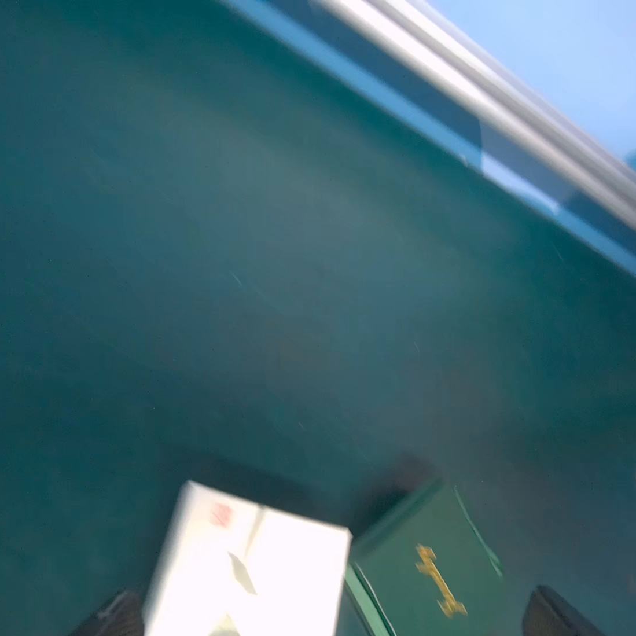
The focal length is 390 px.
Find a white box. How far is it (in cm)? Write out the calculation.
Position in the image: (241, 606)
Edges: (151, 586), (336, 617)
Apparent span = √((336 - 151)² + (617 - 586)²) = 188 px
Real span ≈ 8.6 cm
Depth = focal length × real span / apparent span = 390 × 8.6 / 188 = 17.8 cm
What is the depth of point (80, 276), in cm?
21.9
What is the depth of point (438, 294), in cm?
34.3
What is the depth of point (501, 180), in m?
0.437
